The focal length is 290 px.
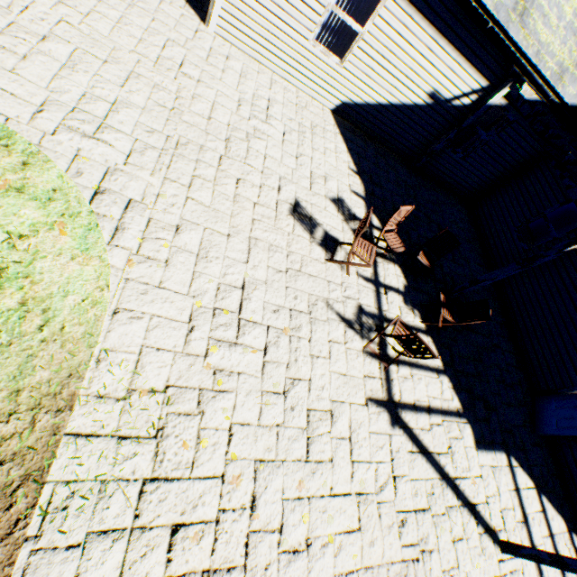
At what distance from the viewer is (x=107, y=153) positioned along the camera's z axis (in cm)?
412

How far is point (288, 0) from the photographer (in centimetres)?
617

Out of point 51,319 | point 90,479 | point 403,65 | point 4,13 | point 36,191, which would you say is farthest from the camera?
point 403,65

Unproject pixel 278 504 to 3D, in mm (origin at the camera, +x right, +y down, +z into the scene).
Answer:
(-124, 2577, 3443)

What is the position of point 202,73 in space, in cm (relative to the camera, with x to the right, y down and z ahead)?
(-177, -442, 593)

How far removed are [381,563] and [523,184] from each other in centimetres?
1098

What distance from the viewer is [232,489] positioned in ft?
10.7

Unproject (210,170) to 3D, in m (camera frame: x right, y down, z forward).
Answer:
(-1.35, -2.04, 4.99)

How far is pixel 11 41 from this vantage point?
160 inches

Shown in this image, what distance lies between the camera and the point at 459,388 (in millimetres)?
6117

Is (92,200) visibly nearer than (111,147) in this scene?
Yes

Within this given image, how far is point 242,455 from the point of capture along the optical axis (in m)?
3.46

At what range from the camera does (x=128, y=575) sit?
8.49 ft

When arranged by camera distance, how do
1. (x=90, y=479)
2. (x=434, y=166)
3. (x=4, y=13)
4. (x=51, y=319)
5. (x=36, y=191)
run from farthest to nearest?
(x=434, y=166) → (x=4, y=13) → (x=36, y=191) → (x=51, y=319) → (x=90, y=479)

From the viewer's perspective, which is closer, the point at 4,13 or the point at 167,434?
the point at 167,434

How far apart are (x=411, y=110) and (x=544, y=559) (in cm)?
983

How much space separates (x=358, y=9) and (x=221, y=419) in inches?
344

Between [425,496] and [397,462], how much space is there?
72cm

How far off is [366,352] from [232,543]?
10.8 ft

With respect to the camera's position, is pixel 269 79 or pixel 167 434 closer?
pixel 167 434

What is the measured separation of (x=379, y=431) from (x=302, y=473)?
1.55 metres

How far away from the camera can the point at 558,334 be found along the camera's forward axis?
753cm

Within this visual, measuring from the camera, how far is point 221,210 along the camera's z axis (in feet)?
15.6
